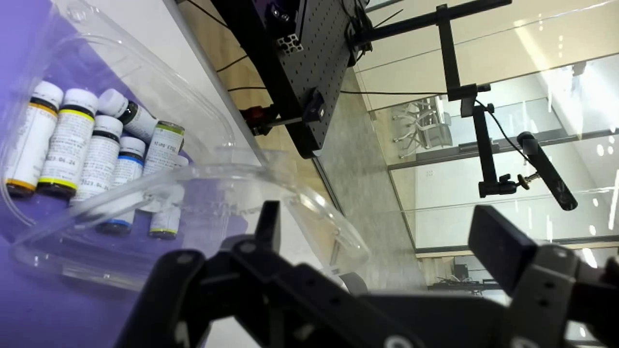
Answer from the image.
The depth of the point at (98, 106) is 28 centimeters.
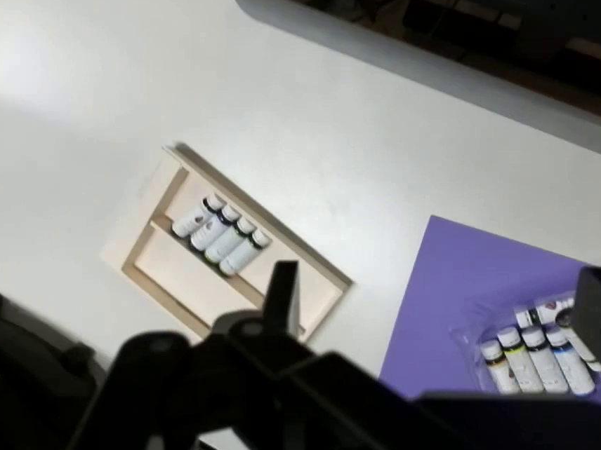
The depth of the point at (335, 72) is 57 centimeters.
